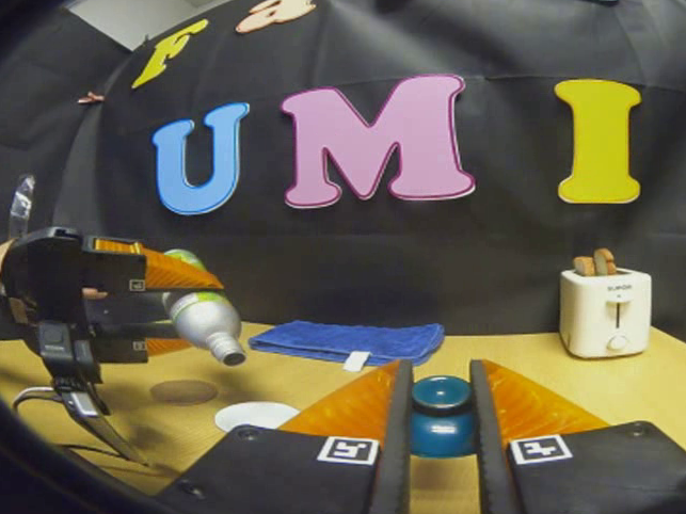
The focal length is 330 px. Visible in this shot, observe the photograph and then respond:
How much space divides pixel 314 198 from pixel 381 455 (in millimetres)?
592

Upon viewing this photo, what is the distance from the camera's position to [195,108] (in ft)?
2.310

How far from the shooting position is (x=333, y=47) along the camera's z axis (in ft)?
1.757

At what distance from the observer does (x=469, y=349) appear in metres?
0.503

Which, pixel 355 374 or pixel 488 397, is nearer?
pixel 488 397

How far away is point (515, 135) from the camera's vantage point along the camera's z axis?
17.74 inches

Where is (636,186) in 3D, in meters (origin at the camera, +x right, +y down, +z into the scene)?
(0.491, -0.147, 0.368)

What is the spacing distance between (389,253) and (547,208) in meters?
0.299

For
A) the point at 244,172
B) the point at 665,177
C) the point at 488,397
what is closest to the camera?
the point at 488,397

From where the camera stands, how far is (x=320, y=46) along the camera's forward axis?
54.5 centimetres

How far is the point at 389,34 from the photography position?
0.488m

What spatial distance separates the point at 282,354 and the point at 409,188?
0.412 m

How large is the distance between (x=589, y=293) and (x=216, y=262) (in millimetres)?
791

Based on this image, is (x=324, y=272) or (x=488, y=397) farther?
(x=324, y=272)

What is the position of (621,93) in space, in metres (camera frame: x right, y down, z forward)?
(0.462, -0.350, 0.331)

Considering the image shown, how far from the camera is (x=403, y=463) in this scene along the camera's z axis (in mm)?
67

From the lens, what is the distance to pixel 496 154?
47.4cm

